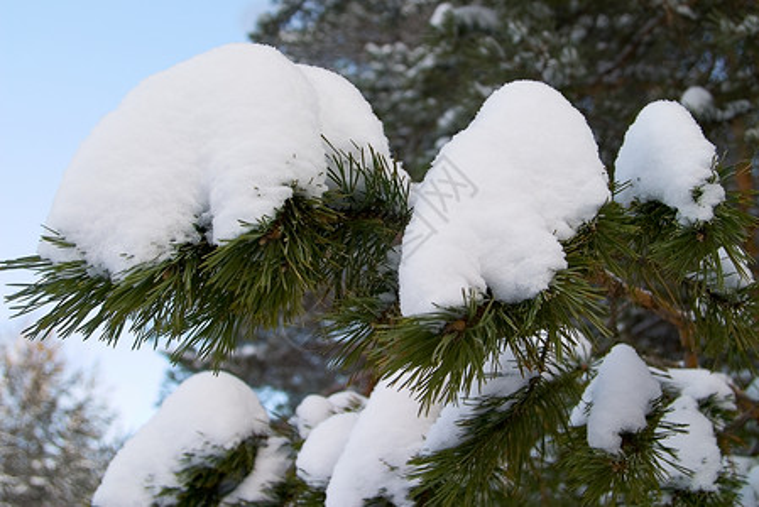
<question>Find the distance between the thick snow cap seen at (205, 156) and the camera. No need to be exact. Spell it out.</question>
<answer>Seventy-three centimetres.</answer>
<question>Sanity check: how long is the thick snow cap seen at (205, 156) really? No need to be exact. Spell it out.</question>
<answer>Twenty-seven centimetres.</answer>
